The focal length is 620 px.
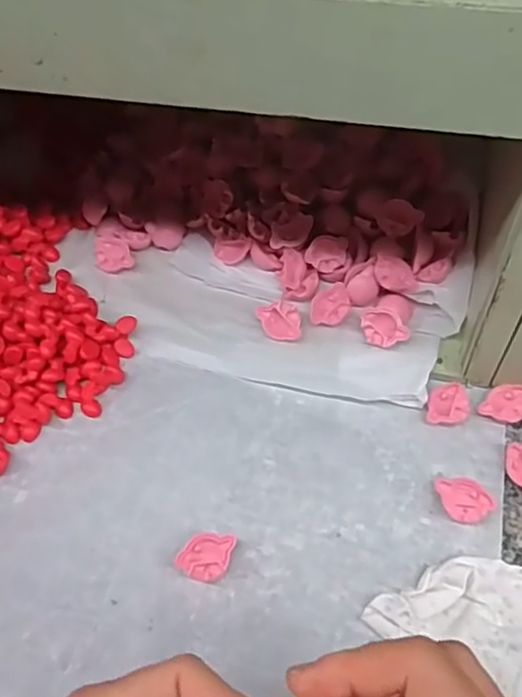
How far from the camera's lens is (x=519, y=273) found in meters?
0.35

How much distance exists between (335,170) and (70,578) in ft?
1.17

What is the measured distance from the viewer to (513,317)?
0.39 m

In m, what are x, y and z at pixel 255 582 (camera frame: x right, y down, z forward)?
(-0.004, 0.147, 0.403)

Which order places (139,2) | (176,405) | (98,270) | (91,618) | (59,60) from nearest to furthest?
1. (139,2)
2. (59,60)
3. (91,618)
4. (176,405)
5. (98,270)

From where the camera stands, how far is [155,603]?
399 mm

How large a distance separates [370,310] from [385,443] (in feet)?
0.32

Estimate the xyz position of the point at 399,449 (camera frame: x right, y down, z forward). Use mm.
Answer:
(98, 71, 446)

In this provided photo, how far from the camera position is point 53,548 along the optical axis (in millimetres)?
418

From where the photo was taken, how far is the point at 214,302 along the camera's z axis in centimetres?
50.3

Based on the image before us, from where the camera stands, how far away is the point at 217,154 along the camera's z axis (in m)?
0.54

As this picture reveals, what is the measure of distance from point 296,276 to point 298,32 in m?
0.24

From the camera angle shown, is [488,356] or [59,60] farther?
[488,356]

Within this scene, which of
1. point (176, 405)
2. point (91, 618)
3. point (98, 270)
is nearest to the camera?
point (91, 618)

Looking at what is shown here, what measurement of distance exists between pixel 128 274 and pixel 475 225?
11.05 inches

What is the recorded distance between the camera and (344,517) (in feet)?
1.38

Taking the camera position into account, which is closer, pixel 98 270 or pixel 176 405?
pixel 176 405

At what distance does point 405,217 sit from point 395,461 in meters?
0.19

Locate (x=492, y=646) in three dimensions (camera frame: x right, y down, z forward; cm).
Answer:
(13.4, 17.2, 36.9)

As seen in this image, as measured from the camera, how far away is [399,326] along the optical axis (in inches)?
18.08

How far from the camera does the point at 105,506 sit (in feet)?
1.42

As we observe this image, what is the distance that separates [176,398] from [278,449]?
0.09 meters

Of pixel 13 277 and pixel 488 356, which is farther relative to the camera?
pixel 13 277
